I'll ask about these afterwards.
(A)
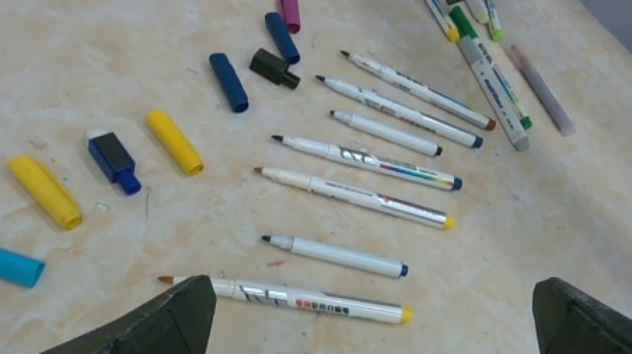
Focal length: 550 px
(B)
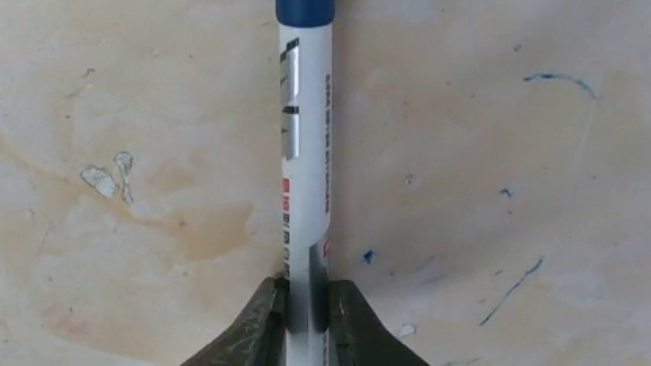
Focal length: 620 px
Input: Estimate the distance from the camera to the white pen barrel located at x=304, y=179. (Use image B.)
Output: 12.7 cm
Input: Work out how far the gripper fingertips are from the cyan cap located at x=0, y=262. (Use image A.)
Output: 18.0 cm
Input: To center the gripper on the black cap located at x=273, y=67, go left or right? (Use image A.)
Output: Left
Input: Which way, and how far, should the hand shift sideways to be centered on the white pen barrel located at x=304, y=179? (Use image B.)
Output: Left by 0.1 cm
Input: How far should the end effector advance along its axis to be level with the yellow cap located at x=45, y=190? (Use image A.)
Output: 9.3 cm
